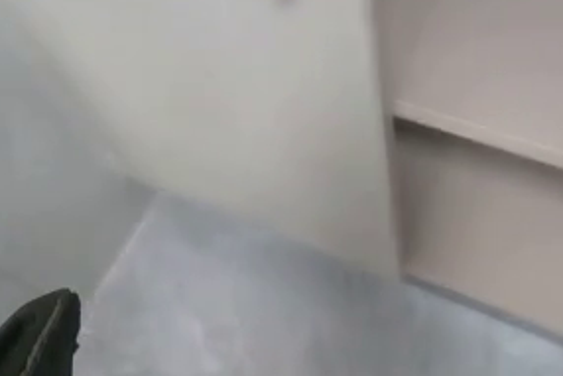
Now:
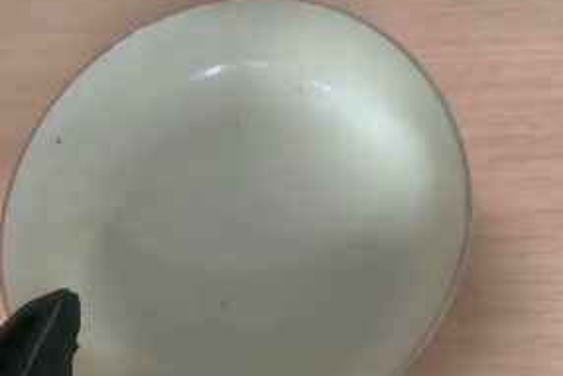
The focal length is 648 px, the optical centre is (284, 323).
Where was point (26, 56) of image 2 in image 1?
out of view
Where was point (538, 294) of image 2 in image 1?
out of view
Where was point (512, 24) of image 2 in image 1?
out of view
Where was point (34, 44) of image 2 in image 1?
out of view
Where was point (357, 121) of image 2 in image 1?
out of view
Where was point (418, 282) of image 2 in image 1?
out of view
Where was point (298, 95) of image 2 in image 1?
out of view
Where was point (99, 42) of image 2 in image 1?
out of view
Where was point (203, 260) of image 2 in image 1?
out of view
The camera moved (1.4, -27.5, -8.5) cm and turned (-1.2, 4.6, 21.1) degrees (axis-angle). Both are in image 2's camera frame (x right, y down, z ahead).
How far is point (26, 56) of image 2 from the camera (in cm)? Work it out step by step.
Match in image 1: out of view, so can't triangulate
Depth ≈ 27.4 cm
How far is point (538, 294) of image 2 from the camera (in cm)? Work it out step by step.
Match in image 1: out of view, so can't triangulate
Depth ≈ 19.5 cm
